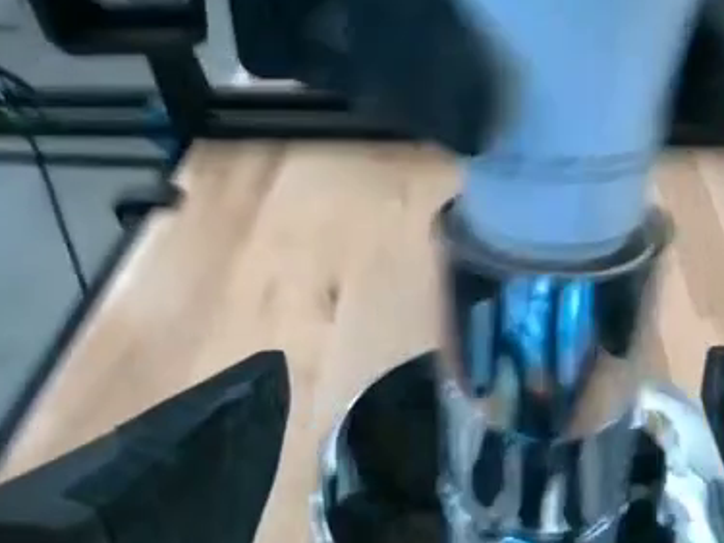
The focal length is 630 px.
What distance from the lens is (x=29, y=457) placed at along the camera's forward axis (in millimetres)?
410

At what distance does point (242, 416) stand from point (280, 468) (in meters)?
0.312

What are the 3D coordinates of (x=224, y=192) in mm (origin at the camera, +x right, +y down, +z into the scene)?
(-122, -72, 589)

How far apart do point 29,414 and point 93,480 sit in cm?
41.9

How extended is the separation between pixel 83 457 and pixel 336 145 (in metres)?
0.575

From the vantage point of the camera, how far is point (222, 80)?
0.697 metres

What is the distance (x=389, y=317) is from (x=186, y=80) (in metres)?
0.330

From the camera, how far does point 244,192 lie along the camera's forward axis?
587 millimetres

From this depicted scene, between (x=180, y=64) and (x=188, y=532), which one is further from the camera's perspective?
(x=180, y=64)

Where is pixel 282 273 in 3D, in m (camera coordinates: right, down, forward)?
(-0.060, 0.002, 0.505)

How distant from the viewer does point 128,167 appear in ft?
2.179

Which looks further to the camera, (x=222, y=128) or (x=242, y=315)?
(x=222, y=128)

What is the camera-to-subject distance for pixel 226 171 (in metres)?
0.614

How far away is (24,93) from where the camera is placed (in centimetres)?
71.1

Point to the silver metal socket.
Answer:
(547, 352)

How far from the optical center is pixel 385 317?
460 mm

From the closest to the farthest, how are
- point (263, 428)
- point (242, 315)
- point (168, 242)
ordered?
1. point (263, 428)
2. point (242, 315)
3. point (168, 242)

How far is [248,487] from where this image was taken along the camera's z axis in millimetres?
91
